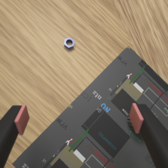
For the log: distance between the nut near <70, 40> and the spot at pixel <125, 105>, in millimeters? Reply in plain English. Measured point to point, the nut near <70, 40> and the spot at pixel <125, 105> are 110 mm apart.
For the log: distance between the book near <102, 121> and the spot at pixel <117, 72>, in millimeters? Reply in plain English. Measured point to point, the book near <102, 121> and the spot at pixel <117, 72> are 62 mm apart.
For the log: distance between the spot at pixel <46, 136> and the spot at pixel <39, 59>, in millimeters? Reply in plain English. Measured point to point, the spot at pixel <46, 136> and the spot at pixel <39, 59> are 95 mm apart.
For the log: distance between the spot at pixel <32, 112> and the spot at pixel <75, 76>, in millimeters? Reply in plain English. Measured point to point, the spot at pixel <32, 112> and the spot at pixel <75, 76> are 69 mm apart.
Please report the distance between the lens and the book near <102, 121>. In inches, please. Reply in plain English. The z-distance from the camera to the book near <102, 121> is 6.4 in.
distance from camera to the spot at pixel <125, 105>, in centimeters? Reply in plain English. The estimated depth of the spot at pixel <125, 105> from the camera is 17.0 cm.
